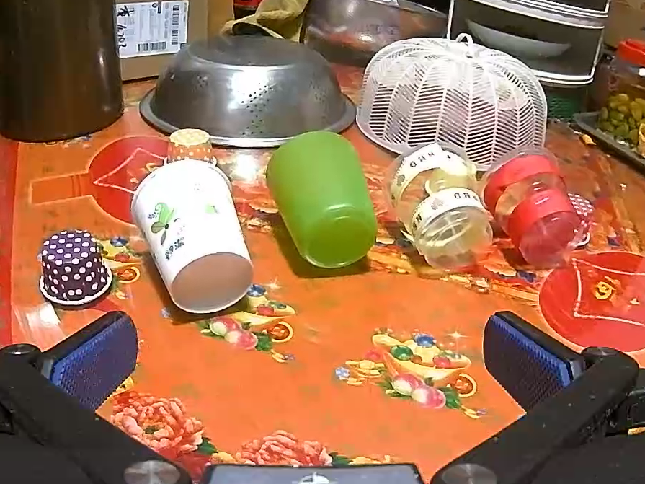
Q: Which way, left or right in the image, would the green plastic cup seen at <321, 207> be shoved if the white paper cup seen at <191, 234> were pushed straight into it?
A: right
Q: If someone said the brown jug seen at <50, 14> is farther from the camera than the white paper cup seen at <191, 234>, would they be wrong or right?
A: right
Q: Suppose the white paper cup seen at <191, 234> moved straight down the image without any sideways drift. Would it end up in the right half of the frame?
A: no
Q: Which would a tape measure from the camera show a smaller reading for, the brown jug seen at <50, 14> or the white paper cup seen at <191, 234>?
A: the white paper cup
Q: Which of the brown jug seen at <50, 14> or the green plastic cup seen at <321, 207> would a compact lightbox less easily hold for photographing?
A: the brown jug
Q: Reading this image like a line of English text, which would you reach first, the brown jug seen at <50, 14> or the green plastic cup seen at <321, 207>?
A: the brown jug
